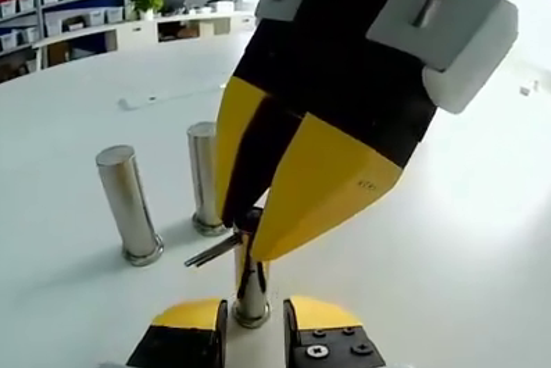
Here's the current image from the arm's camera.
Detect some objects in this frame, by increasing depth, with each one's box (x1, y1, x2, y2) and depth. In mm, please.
silver metal cylinder: [232, 228, 271, 329]; 117 mm
silver metal cylinder: [96, 144, 164, 267]; 124 mm
silver metal cylinder: [187, 122, 228, 236]; 174 mm
white storage bin: [46, 19, 62, 37]; 3542 mm
white storage bin: [85, 8, 105, 26]; 3885 mm
white storage bin: [105, 7, 124, 24]; 4066 mm

